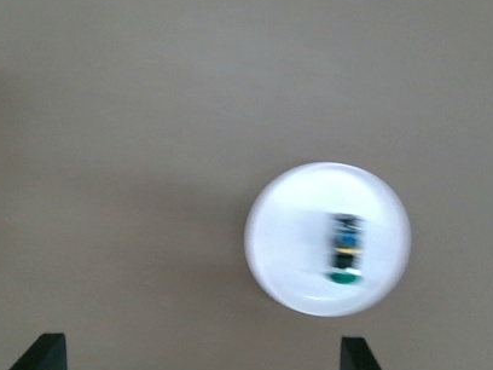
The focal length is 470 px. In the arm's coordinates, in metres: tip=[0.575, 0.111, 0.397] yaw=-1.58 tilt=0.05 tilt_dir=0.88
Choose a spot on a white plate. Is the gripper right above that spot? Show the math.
White plate: pixel (288, 224)
Going straight down, the gripper lands at: (238, 198)
Offset right in the image ~ 0.059 m
Offset up in the image ~ -0.031 m
Image right, in the arm's axes = (cos(yaw), sin(yaw)) = (cos(-1.58), sin(-1.58)) = (-0.009, -1.000)
Image up, in the arm's axes = (-sin(yaw), cos(yaw)) = (1.000, -0.009)
Move = offset right * image right + offset up * image up = 0.059 * (-0.009, -1.000) + (-0.031) * (1.000, -0.009) = (-0.032, -0.059) m
Target = tip + move = (0.575, 0.111) + (-0.032, -0.059) = (0.543, 0.052) m
Distance to move = sqrt((-0.032)**2 + (-0.059)**2) = 0.067 m
Lined up (within 0.02 m)? 0.067 >= 0.02, so no
